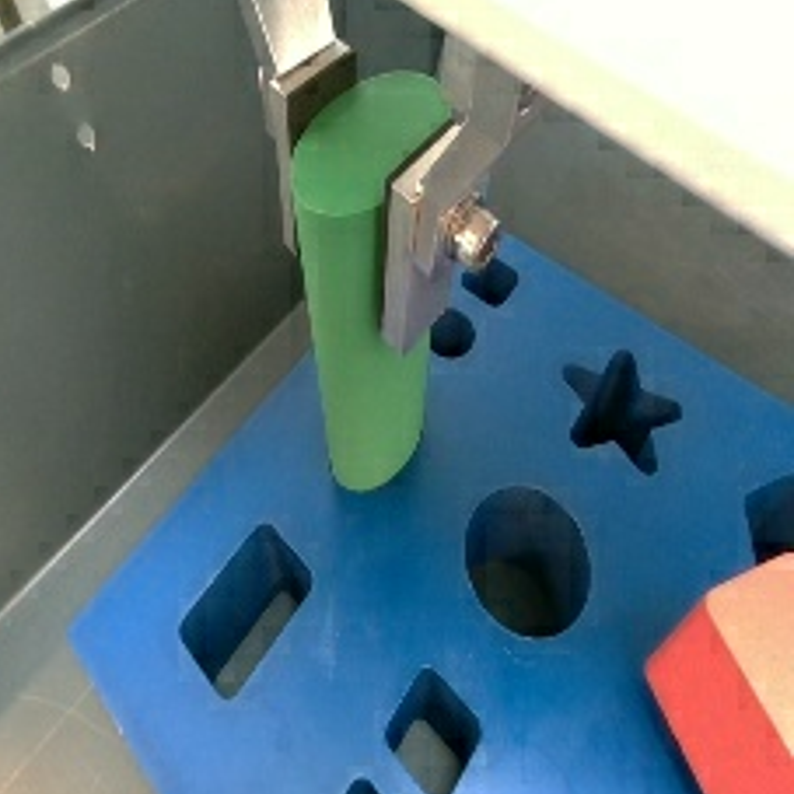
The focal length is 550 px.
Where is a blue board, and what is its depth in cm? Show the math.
Pixel: (390, 631)
Edge pixels: (155, 531), (746, 531)
Span in the image = 746 - 155 = 591 px
Real span ~ 21.1 cm
Distance from the camera = focal length * real span / span in the image = 550 * 21.1 / 591 = 19.6 cm
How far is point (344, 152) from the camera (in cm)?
12.7
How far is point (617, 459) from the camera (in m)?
0.205
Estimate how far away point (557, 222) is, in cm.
30.7
